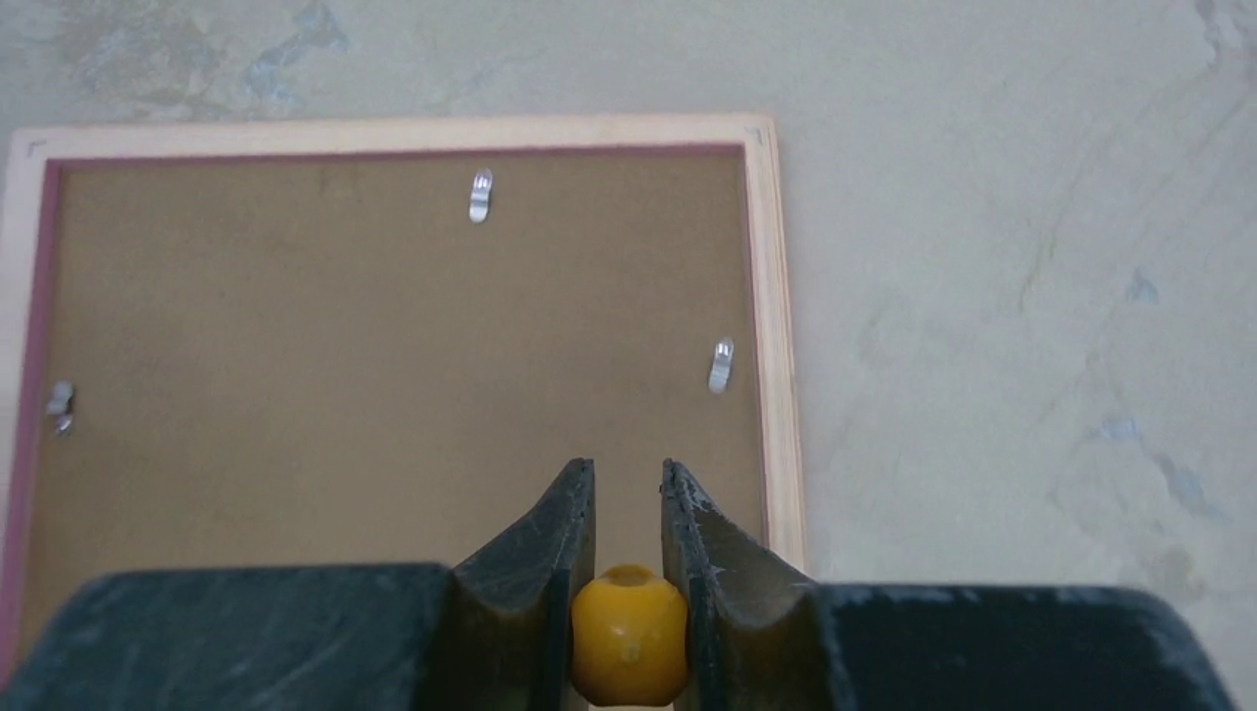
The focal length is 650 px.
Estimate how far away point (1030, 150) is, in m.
0.313
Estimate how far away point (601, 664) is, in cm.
8.5
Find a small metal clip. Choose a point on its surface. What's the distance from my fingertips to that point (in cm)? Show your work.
Where the fingertips would meet: at (632, 478), depth: about 14.8 cm
Small metal clip: at (482, 184), depth: about 29.2 cm
Forward = object depth - fingertip depth = 29.2 - 14.8 = 14.4 cm
Right of the fingertips: about -7.0 cm
Down from the fingertips: about -10.8 cm
Total distance = sqrt(forward^2 + right^2 + down^2) = sqrt(14.4^2 + (-7.0)^2 + (-10.8)^2) = 19.3 cm
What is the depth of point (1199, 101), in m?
0.321
